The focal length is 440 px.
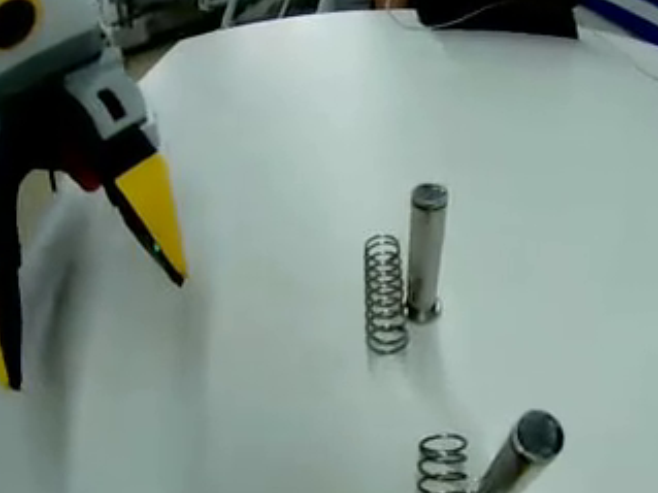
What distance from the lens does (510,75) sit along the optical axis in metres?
0.37

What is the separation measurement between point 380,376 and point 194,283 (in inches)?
3.90

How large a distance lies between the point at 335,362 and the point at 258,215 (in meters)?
0.10

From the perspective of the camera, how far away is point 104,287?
20.7 centimetres

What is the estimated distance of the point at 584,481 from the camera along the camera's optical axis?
0.356ft

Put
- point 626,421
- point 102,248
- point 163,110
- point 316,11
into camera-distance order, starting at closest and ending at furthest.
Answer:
point 626,421
point 102,248
point 163,110
point 316,11

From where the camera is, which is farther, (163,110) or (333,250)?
(163,110)

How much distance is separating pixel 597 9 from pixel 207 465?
12.733 feet

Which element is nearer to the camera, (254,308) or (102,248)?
(254,308)

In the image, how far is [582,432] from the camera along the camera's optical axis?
122 millimetres

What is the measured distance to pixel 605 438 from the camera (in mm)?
118

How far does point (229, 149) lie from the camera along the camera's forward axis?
0.29 meters

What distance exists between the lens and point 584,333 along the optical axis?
0.501 ft

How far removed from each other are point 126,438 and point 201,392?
36 millimetres

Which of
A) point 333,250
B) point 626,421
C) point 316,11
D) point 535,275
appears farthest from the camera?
point 316,11

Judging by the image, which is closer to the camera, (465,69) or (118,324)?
(118,324)

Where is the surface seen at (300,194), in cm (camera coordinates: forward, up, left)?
(23.8, 2.8, 1.6)

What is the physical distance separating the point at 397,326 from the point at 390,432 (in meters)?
0.04

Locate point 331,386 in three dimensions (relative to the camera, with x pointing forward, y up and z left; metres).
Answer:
(0.149, -0.049, 0.000)

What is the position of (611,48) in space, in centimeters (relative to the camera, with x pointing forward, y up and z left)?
(50.1, 32.5, -37.7)

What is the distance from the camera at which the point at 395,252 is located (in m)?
0.20

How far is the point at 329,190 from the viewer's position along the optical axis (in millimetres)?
237

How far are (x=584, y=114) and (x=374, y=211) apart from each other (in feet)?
0.73
